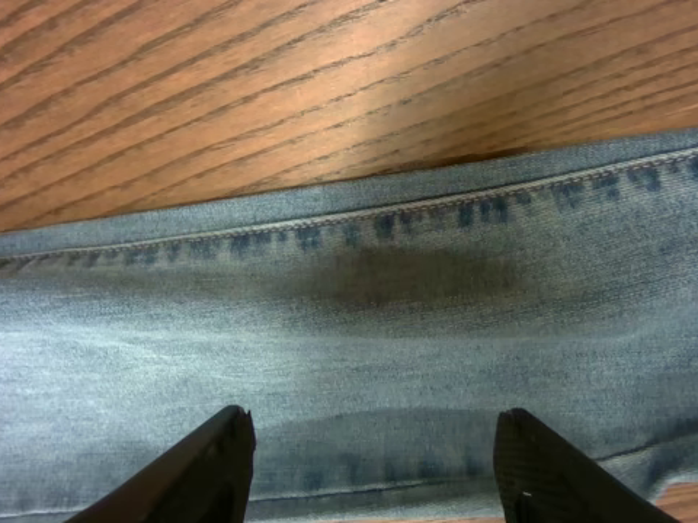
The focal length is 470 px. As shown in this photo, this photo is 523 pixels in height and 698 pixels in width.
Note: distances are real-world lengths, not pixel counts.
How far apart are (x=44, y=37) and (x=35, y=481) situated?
21.7cm

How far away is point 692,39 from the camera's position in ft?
0.44

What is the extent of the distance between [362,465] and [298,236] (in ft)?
0.36

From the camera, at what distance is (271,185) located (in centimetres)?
17.1

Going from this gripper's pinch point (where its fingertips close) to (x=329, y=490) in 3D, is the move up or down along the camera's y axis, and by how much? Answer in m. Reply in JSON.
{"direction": "down", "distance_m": 0.072}

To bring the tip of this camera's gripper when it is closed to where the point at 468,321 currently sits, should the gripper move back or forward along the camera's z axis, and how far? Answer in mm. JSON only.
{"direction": "forward", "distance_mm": 84}

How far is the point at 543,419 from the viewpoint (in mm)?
189

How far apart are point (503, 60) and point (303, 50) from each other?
0.209 ft

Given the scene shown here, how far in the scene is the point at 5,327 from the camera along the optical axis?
20.3cm

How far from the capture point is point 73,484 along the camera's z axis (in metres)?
0.25

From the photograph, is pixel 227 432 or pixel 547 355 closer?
pixel 227 432

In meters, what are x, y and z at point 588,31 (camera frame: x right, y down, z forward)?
(0.072, -0.069, 0.137)

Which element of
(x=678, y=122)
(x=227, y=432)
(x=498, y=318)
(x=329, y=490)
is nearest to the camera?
(x=227, y=432)

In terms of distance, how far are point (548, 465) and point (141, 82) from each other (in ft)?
0.55

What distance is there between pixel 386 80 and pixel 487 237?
0.06 metres

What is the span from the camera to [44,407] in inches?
9.04

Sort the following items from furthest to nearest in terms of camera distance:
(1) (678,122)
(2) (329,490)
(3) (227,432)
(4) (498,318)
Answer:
1. (2) (329,490)
2. (4) (498,318)
3. (1) (678,122)
4. (3) (227,432)

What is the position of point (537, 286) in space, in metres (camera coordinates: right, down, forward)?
(0.069, 0.009, 0.169)

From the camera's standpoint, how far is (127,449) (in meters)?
0.23

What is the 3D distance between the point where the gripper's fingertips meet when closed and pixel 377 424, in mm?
116

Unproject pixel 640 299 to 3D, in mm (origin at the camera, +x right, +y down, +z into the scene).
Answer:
(106, 14, 165)

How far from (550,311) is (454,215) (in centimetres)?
5.2

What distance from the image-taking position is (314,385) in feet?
0.66

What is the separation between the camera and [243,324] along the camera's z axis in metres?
0.19

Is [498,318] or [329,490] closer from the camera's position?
[498,318]

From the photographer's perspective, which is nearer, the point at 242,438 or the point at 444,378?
the point at 242,438

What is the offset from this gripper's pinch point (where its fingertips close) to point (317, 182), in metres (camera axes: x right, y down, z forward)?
(-0.015, -0.063, 0.073)
